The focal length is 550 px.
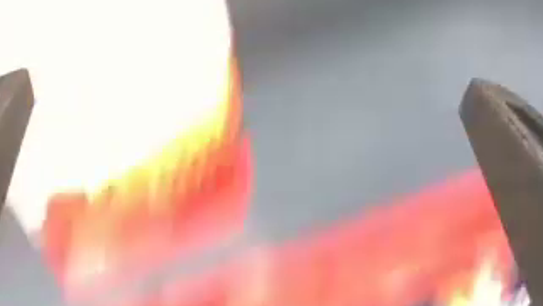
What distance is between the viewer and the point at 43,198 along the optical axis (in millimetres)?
223

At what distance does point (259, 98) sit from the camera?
36.0 cm

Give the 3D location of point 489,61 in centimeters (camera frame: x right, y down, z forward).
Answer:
(13.9, -6.0, 37.5)

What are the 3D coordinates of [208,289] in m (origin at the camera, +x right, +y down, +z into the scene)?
(-0.031, 0.066, 0.269)

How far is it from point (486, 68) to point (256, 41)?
0.15 metres

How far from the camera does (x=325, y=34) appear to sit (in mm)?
394

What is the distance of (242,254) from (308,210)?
42mm

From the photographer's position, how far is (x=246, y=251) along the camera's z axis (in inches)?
11.08

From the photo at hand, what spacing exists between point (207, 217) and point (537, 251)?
204mm

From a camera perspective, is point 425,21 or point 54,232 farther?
point 425,21

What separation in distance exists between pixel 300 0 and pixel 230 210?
0.613ft

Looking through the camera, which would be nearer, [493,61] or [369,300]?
[369,300]

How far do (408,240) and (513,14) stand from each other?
0.21 metres

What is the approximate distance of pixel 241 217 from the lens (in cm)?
29.3

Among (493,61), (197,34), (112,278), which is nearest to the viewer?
(197,34)

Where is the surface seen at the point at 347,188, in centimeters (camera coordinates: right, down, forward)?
(3.9, 1.9, 30.5)

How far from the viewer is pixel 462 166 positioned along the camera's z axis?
314mm

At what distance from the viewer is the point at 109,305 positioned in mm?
263

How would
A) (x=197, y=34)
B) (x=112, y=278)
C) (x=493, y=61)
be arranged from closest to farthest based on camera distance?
(x=197, y=34) → (x=112, y=278) → (x=493, y=61)

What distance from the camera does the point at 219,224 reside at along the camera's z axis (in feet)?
0.95

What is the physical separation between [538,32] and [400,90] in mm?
110

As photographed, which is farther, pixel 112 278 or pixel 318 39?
pixel 318 39

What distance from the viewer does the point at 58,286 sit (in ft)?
0.89
